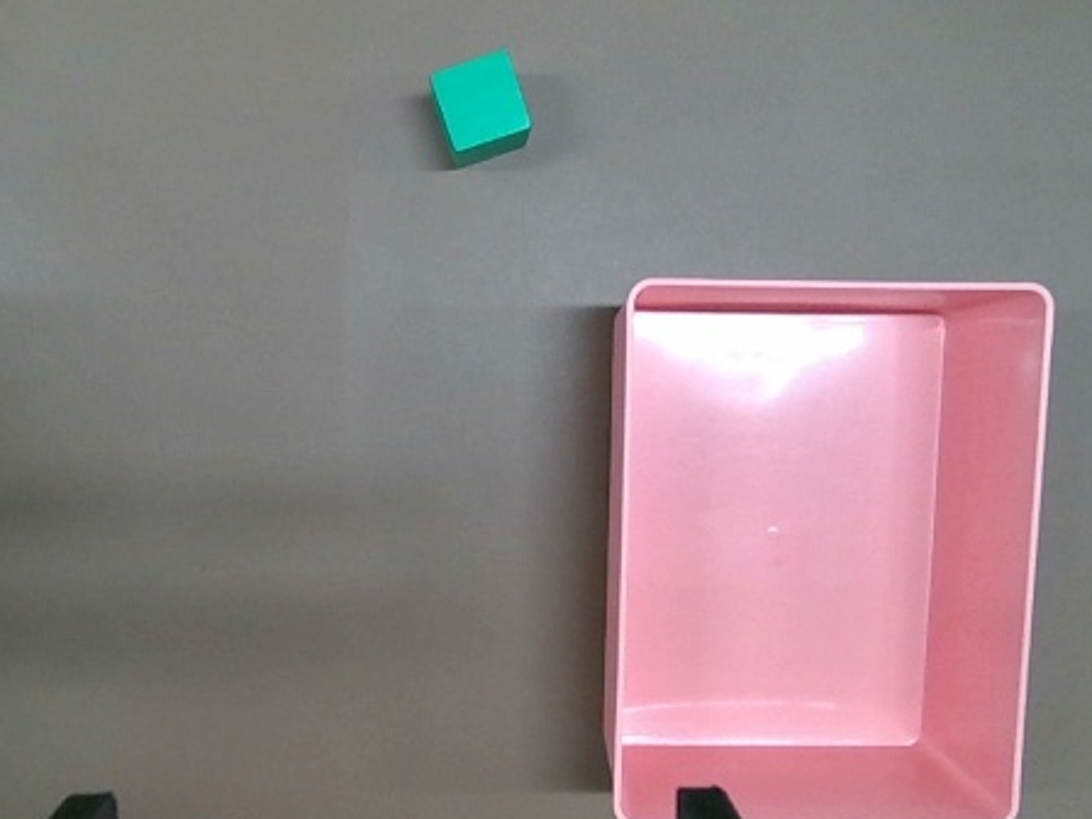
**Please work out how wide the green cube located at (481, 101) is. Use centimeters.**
4.9 centimeters

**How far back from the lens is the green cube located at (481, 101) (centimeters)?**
56.2 centimeters

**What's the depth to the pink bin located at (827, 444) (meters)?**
0.628 meters

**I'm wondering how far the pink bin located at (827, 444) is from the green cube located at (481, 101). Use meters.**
0.316 meters

